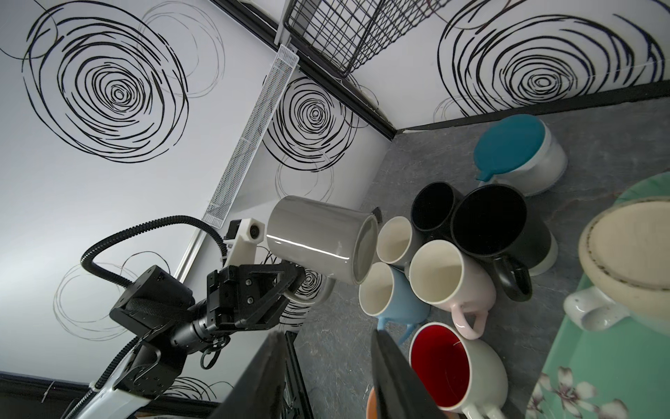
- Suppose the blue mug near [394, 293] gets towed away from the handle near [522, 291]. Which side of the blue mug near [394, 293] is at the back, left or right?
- right
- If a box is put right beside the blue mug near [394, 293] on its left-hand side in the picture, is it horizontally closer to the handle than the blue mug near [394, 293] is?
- no
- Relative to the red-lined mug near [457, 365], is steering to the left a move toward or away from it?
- away from
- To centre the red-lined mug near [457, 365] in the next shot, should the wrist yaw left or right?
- right
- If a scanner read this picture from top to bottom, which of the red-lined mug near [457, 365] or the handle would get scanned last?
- the red-lined mug
